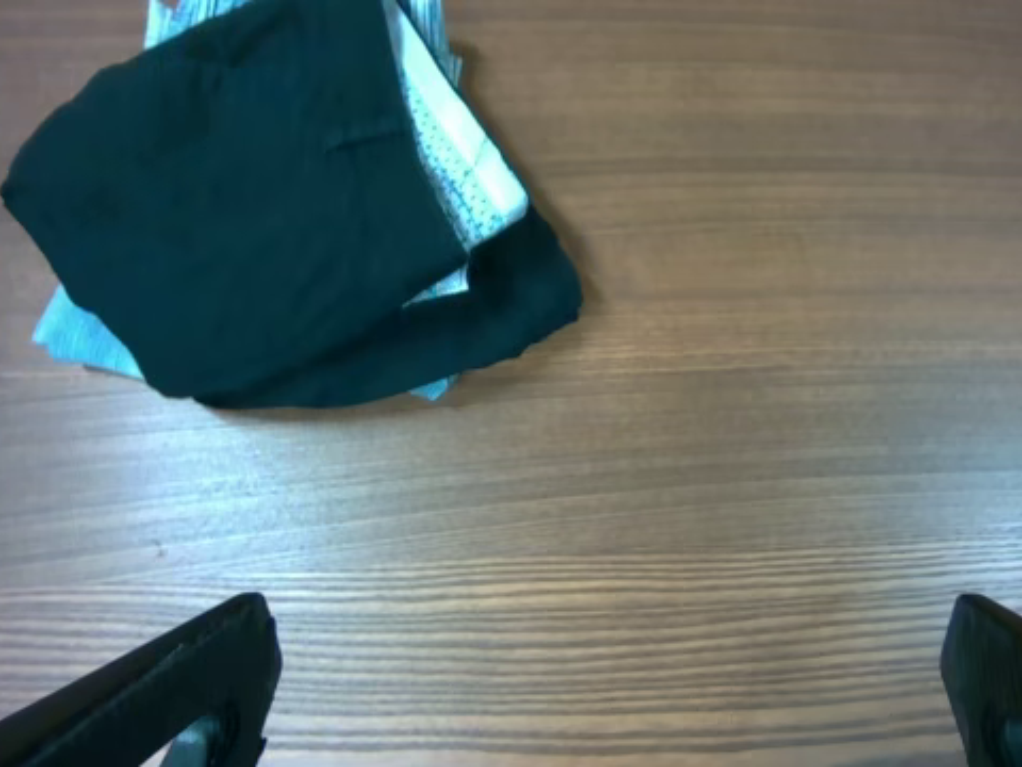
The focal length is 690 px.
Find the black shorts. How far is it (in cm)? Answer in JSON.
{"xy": [256, 194], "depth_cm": 36.3}
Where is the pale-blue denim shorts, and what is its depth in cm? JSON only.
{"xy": [84, 337], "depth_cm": 41.4}
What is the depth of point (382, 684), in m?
0.404
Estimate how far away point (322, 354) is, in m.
0.379
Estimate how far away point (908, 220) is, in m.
0.523
